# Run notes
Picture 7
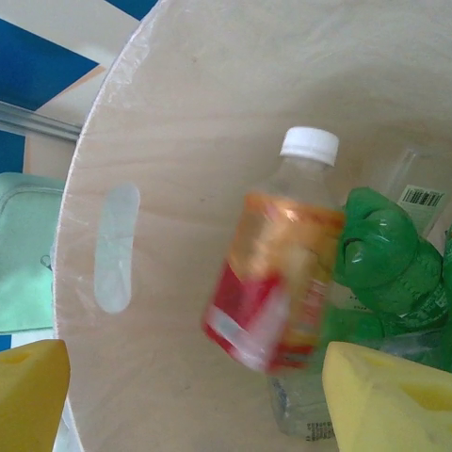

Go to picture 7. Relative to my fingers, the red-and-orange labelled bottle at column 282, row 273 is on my right.
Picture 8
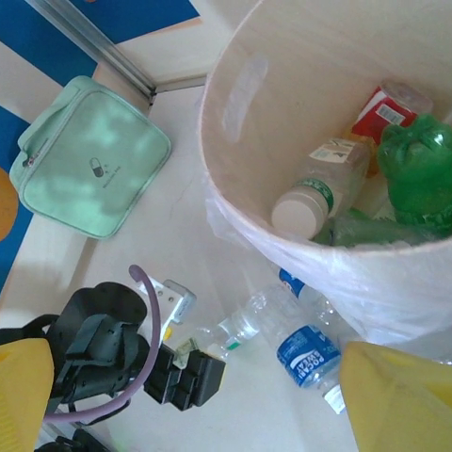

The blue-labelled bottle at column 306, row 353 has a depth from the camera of 412 millimetres.
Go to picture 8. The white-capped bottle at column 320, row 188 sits 310 millimetres from the camera.
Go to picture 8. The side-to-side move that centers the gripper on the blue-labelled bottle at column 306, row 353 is 125 millimetres right.
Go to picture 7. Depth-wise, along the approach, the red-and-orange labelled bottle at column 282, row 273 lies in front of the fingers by 85 millimetres.
